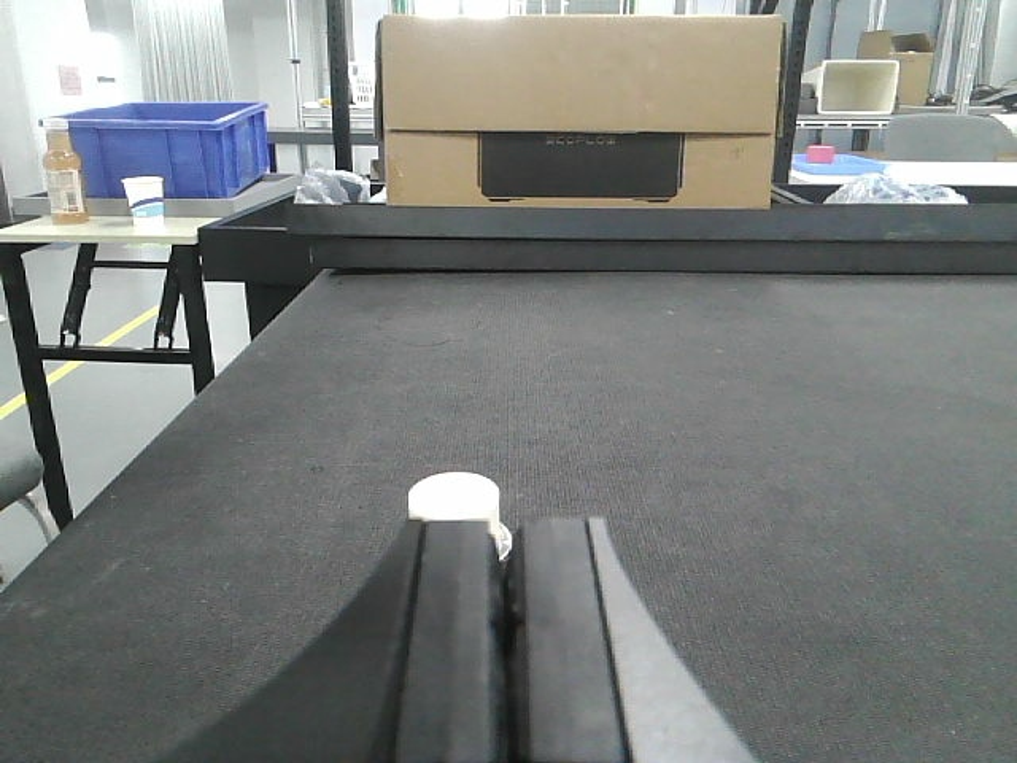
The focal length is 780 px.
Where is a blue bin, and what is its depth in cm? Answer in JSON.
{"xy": [161, 147], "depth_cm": 133.2}
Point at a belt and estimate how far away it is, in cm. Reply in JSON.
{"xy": [715, 414], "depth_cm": 55.6}
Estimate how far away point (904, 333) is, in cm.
72.1
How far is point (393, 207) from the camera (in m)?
0.91
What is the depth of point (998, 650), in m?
0.33
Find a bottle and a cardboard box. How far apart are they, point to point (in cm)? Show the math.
Bottle: at (64, 174), depth ≈ 123.9 cm
Cardboard box: at (580, 112), depth ≈ 89.1 cm
Offset across the image ≈ 76.8 cm
Depth offset = 123.9 - 89.1 = 34.8 cm
Straight-line distance = sqrt(offset across the image^2 + depth offset^2) = sqrt(76.8^2 + 34.8^2) = 84.3 cm
